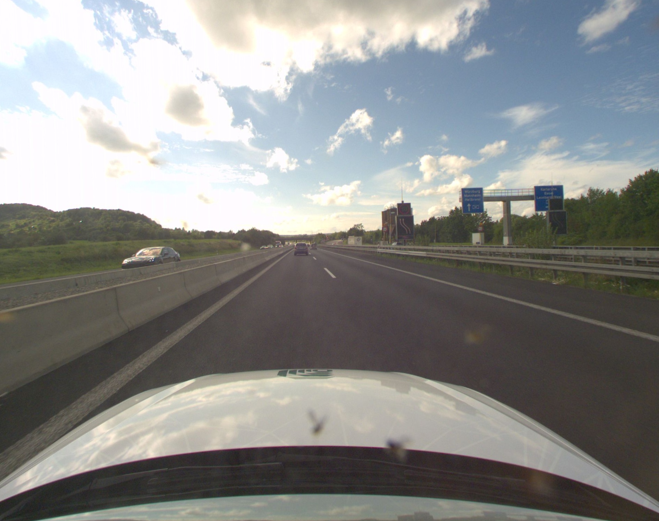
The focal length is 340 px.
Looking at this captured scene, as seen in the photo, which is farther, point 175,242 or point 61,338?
point 175,242

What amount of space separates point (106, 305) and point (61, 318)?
1.07 metres

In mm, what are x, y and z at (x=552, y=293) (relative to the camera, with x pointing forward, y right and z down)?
(10242, 6267, 882)

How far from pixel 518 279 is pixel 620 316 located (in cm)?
686

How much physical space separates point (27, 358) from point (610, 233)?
7927 centimetres

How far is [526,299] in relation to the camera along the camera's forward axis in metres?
9.15

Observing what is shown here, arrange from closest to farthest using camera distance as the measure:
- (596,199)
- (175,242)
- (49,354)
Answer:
(49,354), (175,242), (596,199)

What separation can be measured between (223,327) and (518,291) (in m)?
8.63

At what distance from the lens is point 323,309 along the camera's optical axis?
7815 mm

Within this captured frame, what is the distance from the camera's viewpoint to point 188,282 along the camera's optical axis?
9.45 meters

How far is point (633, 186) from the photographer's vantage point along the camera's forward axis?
2337 inches

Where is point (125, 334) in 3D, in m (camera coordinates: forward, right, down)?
(5.58, -3.53, 1.26)

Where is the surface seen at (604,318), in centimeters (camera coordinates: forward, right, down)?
(693, 515, 106)

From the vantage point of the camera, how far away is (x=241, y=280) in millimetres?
14041

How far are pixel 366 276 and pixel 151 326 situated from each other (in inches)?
420

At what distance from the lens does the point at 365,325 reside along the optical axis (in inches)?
249

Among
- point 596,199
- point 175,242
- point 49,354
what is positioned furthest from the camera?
point 596,199

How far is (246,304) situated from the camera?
847 centimetres

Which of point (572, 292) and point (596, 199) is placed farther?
point (596, 199)

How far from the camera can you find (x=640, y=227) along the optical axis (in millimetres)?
54631

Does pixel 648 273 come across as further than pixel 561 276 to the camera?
No

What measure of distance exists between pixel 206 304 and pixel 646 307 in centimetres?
1005

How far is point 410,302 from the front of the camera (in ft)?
28.6
